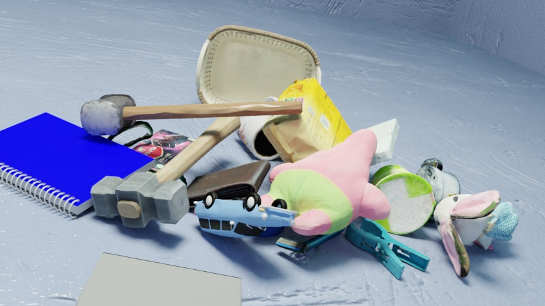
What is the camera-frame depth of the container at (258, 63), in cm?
123.0
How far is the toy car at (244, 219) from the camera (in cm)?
74.0
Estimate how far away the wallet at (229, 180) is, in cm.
84.7
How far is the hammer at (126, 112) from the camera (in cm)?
88.5
